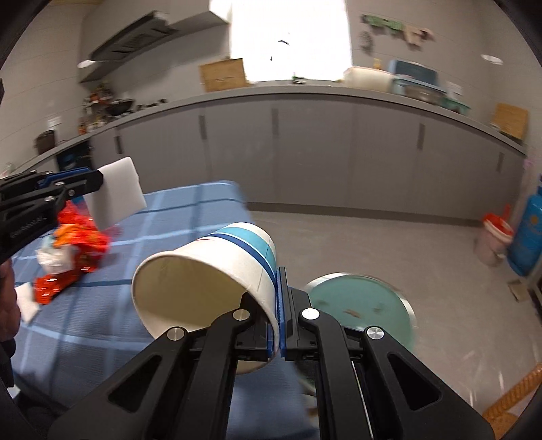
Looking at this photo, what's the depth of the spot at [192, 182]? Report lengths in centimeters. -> The camera sees the spot at [192, 182] at a depth of 132.5cm.
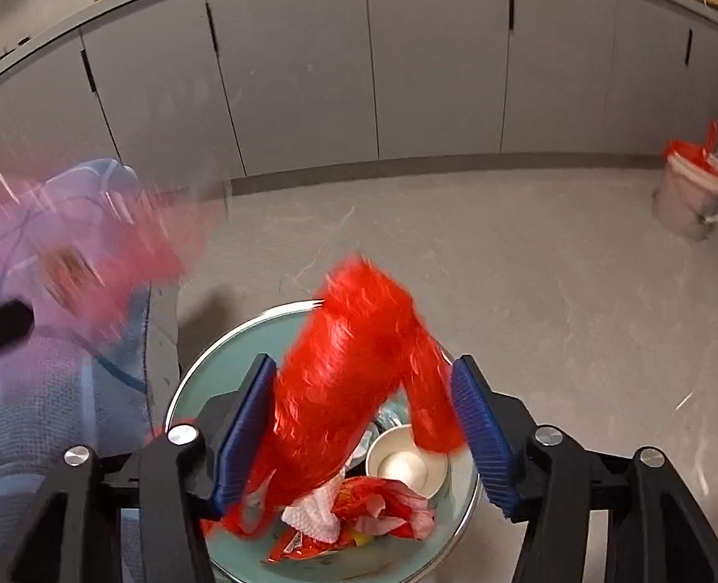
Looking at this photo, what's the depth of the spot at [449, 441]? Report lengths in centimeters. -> The camera sees the spot at [449, 441] at a depth of 11.8cm.
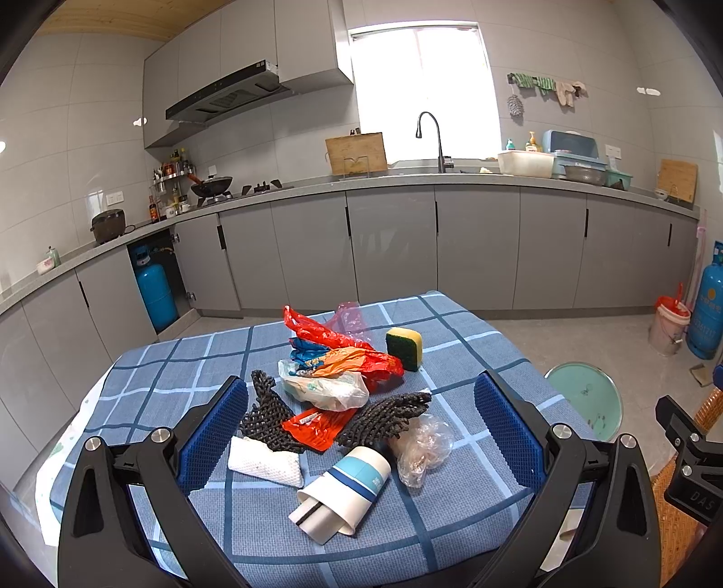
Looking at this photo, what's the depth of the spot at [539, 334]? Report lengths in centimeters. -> The camera sees the spot at [539, 334] at a depth of 123.1cm.
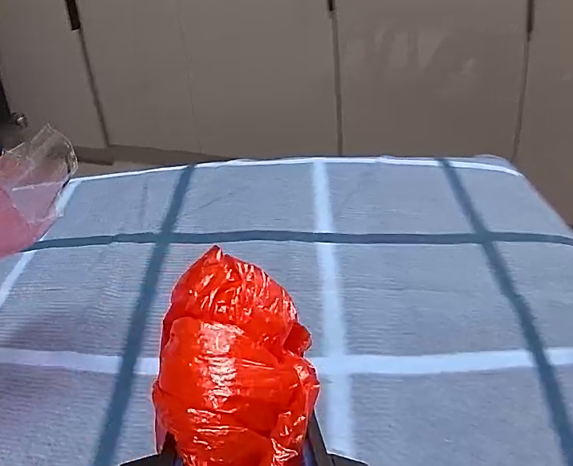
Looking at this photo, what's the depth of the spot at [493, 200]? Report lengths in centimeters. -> The camera sees the spot at [493, 200] at a depth of 35.1cm.
